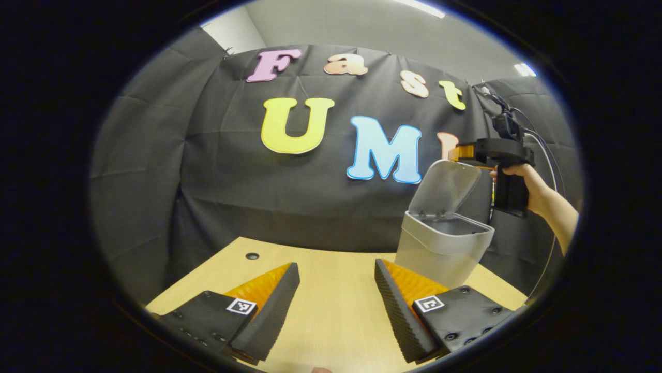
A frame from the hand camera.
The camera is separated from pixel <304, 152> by 70.1 cm.
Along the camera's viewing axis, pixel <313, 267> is 58.7 cm out.
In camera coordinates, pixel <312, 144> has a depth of 69.7 cm.
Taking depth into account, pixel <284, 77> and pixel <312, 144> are 47.9 cm apart.
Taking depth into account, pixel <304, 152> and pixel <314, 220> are 34.8 cm apart.
